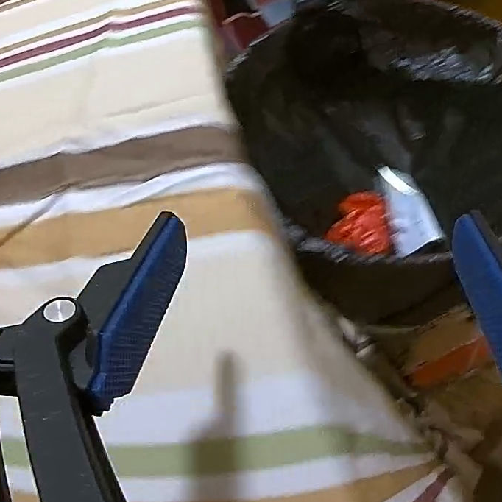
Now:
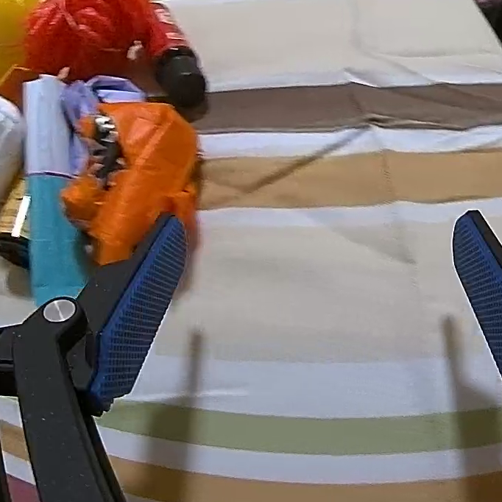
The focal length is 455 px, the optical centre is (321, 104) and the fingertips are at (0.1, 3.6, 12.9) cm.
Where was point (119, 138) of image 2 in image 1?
out of view
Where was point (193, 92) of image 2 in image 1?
out of view
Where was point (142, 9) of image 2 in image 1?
out of view
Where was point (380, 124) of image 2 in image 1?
[75, 187]
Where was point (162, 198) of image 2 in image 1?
out of view
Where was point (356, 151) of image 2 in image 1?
[50, 216]
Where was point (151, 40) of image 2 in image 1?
out of view
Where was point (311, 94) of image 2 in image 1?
[37, 167]
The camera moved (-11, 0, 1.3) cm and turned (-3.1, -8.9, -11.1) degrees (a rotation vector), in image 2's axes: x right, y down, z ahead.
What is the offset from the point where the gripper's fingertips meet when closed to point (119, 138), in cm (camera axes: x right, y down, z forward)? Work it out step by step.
Same point in image 1: out of view, so can't triangulate
Estimated depth: about 13.9 cm
Right of the camera: about -6.6 cm
Down from the camera: about 1.1 cm
From the fingertips = (right, down, depth) - fingertips = (-6.6, 1.1, 13.9) - (0.1, 3.6, 12.9) = (-6.7, -2.5, 1.0) cm
Between the fingers? no
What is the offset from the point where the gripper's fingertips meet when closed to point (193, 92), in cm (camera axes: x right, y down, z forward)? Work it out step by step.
Same point in image 1: out of view, so can't triangulate
Estimated depth: about 19.6 cm
Right of the camera = (x - centre x) * depth / focal length = (193 - 321) * 19.6 / 455 = -5.5 cm
Down from the camera = (y - centre y) * depth / focal length = (92 - 104) * 19.6 / 455 = -0.5 cm
From the fingertips = (right, down, depth) - fingertips = (-5.5, -0.5, 19.6) - (0.1, 3.6, 12.9) = (-5.6, -4.1, 6.7) cm
Between the fingers? no
